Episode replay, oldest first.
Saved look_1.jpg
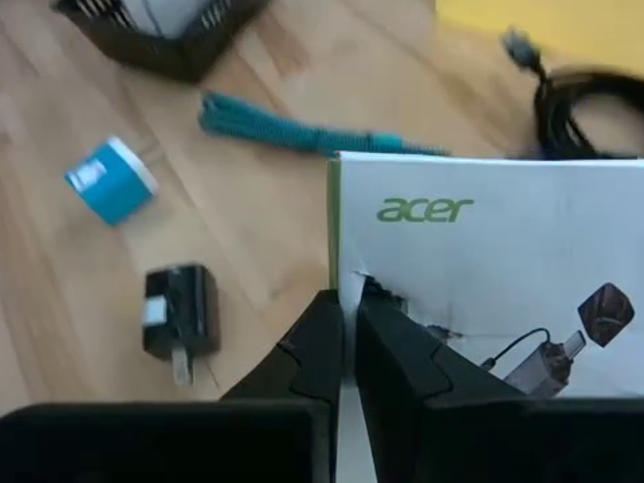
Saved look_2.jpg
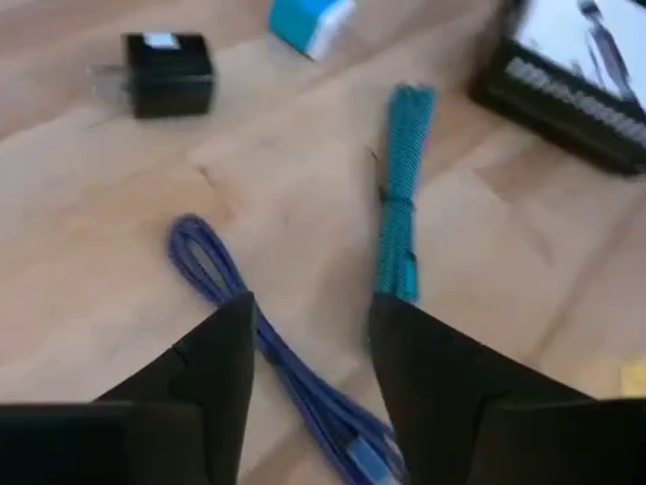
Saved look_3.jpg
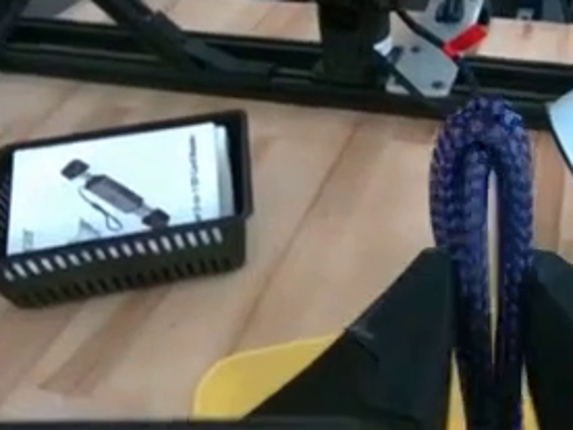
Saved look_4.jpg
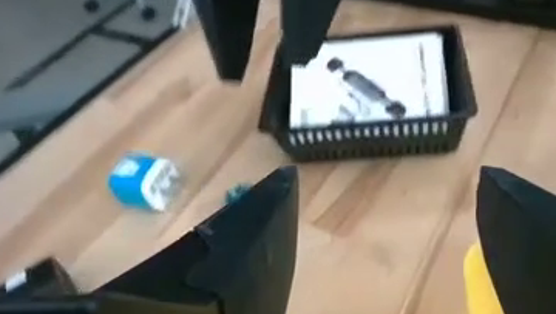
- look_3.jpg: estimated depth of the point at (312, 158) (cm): 50
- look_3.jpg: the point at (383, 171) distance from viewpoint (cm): 48
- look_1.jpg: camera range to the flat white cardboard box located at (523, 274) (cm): 11
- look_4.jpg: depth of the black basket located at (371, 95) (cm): 37
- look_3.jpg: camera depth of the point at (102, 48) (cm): 65
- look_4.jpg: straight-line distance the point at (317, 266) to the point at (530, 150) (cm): 18
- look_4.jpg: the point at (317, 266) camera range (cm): 34
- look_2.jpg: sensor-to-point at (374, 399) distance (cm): 20
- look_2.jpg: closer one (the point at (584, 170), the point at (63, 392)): point at (63, 392)
